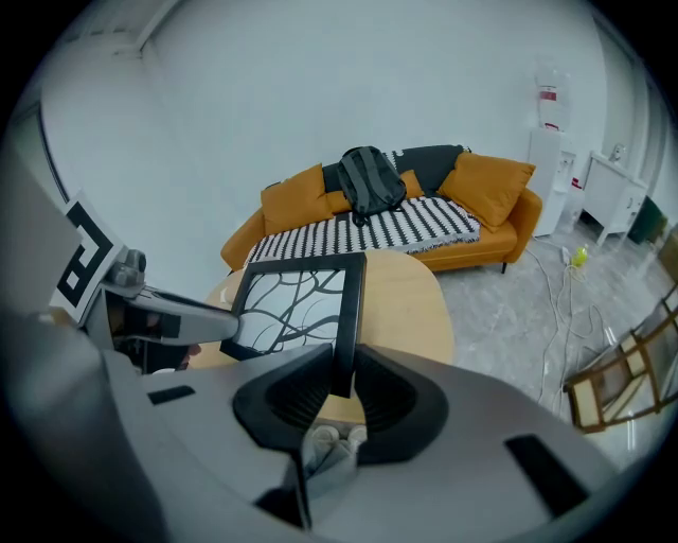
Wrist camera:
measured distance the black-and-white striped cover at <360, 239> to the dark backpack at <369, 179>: 0.388m
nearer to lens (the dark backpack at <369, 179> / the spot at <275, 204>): The dark backpack at <369, 179>
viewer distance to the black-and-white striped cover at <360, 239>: 0.745m
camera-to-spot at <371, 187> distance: 0.831m
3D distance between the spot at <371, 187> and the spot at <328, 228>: 0.336m
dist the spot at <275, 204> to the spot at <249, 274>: 1.030m
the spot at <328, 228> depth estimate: 0.886m
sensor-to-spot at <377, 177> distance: 0.824m
